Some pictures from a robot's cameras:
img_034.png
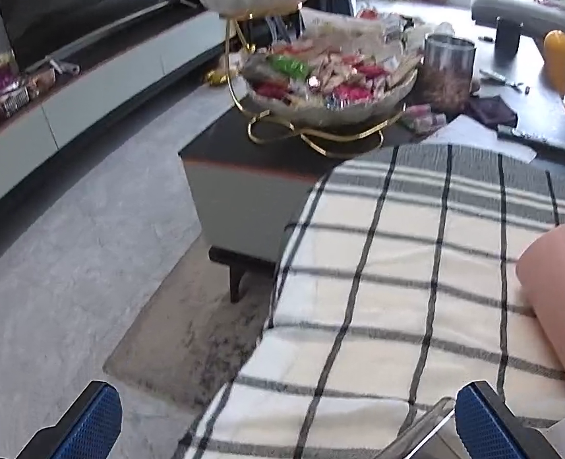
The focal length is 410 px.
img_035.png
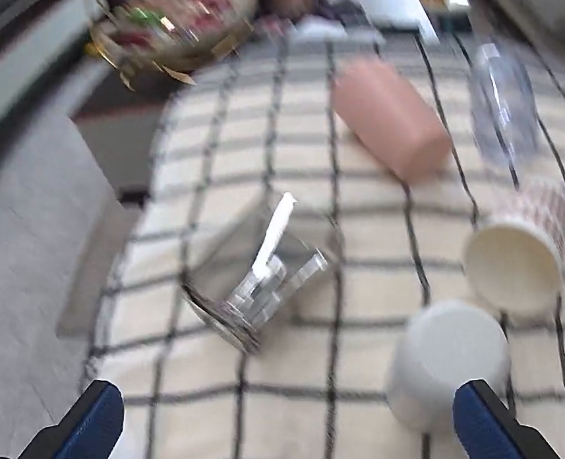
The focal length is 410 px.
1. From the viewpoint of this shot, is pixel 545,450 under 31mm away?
no
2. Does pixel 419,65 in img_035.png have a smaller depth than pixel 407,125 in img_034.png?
yes
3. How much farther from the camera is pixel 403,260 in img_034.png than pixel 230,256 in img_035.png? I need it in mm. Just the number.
69
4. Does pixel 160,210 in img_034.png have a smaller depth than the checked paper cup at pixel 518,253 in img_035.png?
no
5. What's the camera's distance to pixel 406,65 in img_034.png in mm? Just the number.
590
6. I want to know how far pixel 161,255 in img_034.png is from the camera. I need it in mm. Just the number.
1065
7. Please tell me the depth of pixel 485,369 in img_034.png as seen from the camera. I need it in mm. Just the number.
237
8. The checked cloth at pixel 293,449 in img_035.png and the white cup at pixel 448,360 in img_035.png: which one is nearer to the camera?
white cup
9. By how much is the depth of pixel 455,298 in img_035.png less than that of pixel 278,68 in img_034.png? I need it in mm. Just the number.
350
